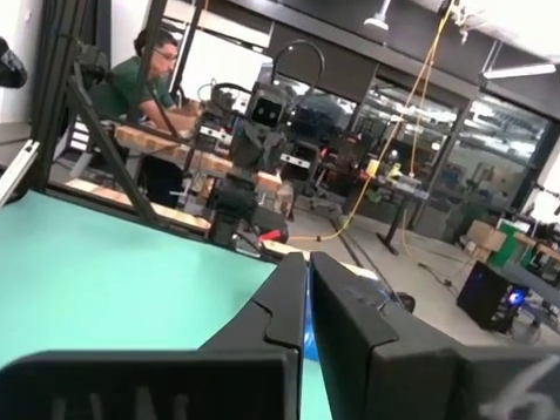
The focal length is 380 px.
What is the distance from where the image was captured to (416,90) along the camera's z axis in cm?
449.3

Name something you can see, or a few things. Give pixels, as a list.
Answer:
- person [159, 80]

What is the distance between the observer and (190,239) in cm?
74.7

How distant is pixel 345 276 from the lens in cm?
8.6

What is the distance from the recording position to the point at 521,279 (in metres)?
3.06

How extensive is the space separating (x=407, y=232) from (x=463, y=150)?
3.975 ft

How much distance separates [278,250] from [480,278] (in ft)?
9.64

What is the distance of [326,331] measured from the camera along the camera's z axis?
0.273ft

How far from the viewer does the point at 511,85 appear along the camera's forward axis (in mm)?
4417

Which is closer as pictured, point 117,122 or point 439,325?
point 117,122

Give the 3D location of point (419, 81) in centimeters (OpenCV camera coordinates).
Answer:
(164.4, -151.2, 445.4)

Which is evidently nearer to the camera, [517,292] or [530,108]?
[517,292]

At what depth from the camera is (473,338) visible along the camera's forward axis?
2.74 m

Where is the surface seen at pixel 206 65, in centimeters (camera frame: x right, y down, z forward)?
(-88.4, -173.3, 452.4)

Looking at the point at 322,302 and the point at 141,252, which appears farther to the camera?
the point at 141,252

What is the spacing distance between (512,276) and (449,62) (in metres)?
2.61

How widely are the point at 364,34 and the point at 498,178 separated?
95.10 inches

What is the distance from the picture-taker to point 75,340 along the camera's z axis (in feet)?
1.33
